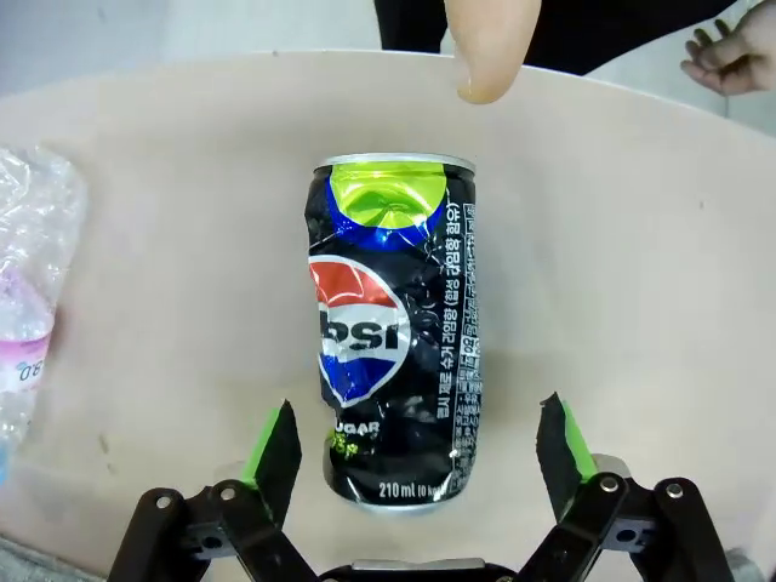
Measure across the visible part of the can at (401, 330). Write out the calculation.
Real size ≈ 4.5 cm
Endpoints: (320, 333), (477, 328)
Size in pixels = √((477 − 320)² + (333 − 328)²) = 157 px
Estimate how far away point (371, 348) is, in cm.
12.2
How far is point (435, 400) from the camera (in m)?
0.124
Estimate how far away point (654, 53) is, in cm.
97.9
